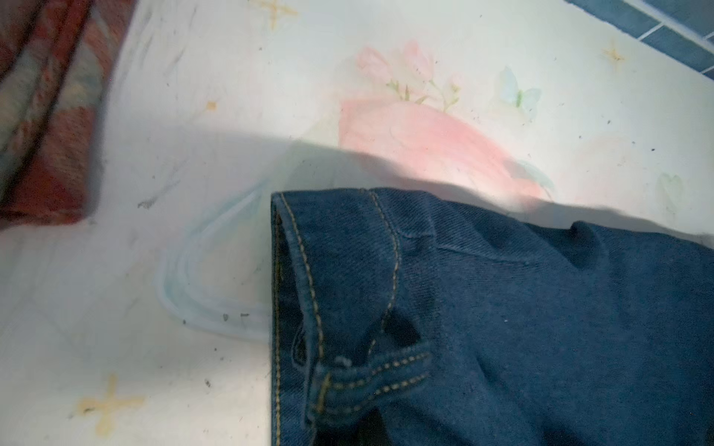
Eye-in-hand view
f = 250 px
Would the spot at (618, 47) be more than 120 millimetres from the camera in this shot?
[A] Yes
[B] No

[A] Yes

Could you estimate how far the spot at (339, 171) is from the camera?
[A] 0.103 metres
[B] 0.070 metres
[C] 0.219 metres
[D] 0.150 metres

[D] 0.150 metres

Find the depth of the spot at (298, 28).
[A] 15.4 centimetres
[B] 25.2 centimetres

[A] 15.4 centimetres

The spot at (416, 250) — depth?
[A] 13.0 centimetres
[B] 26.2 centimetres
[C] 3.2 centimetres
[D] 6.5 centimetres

[A] 13.0 centimetres

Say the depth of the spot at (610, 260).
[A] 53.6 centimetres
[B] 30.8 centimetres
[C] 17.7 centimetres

[C] 17.7 centimetres

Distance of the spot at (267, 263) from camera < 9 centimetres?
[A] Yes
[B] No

[B] No

